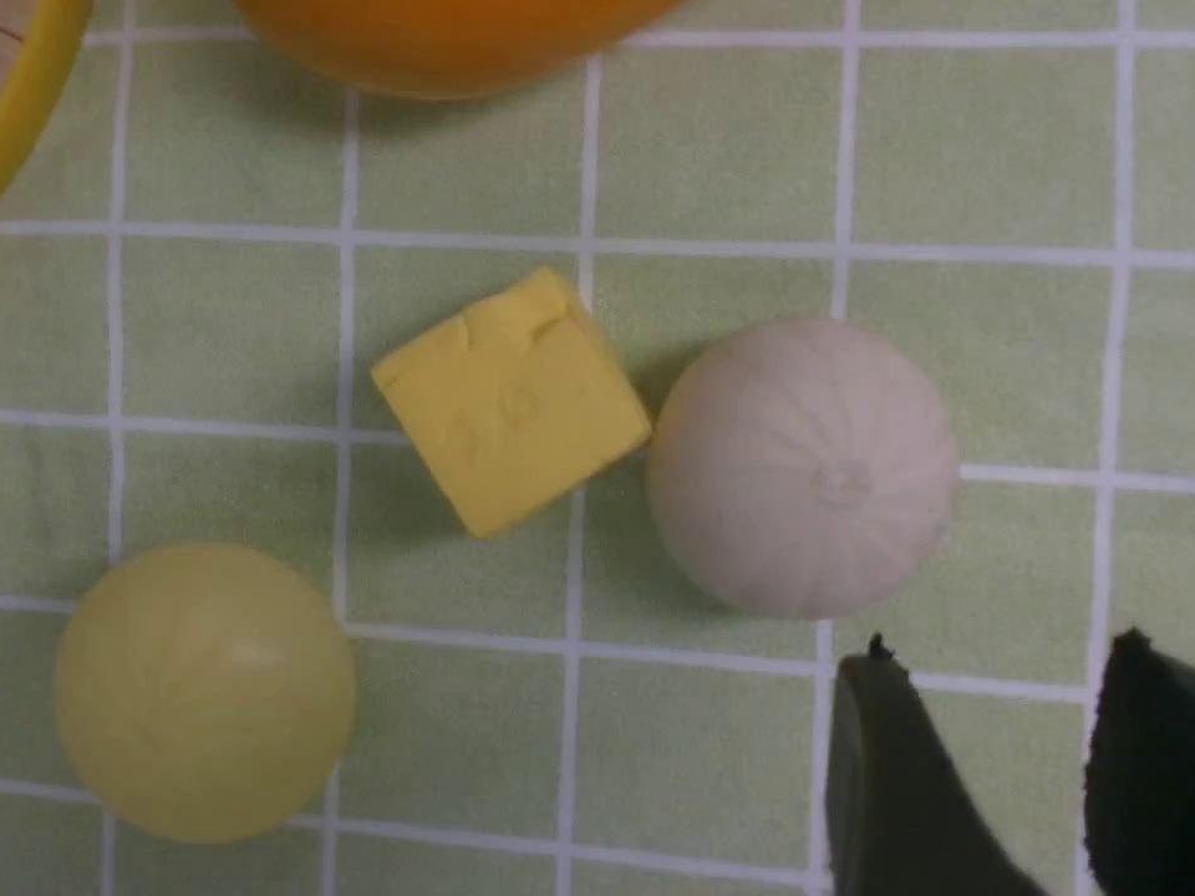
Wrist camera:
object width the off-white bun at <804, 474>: 2 in
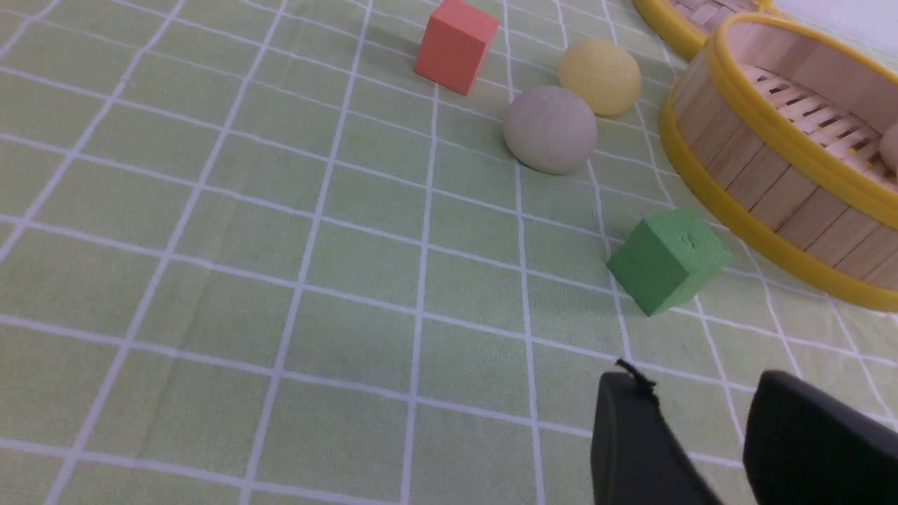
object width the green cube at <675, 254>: 2 in
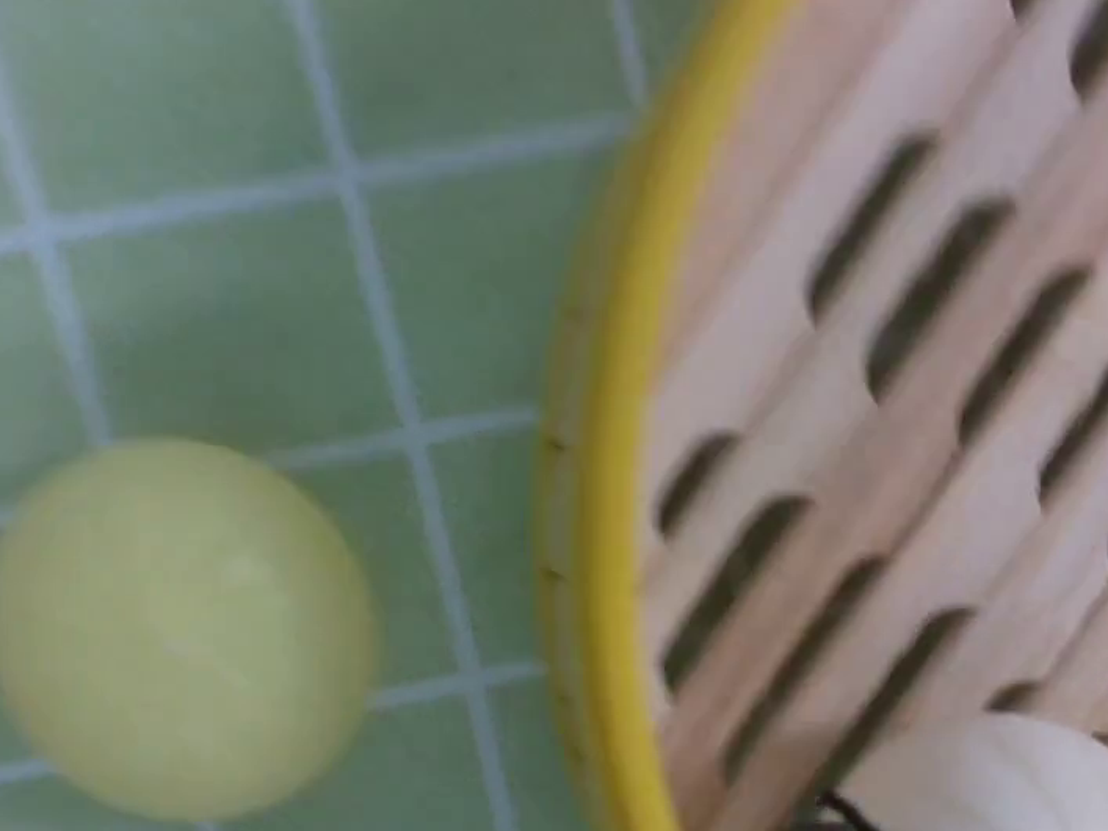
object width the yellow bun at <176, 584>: 2 in
